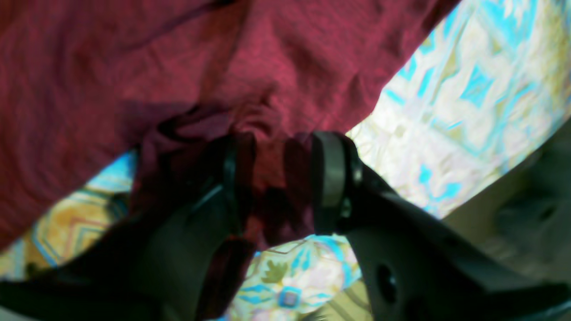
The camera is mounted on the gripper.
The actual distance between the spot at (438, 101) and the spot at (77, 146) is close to 0.162 m.
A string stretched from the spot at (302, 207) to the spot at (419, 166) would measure 0.079 m.
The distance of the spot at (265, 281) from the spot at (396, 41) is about 0.133 m.
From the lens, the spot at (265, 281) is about 0.126 m away.
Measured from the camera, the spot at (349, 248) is 0.138 m away.
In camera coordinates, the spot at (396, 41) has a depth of 0.110 m.
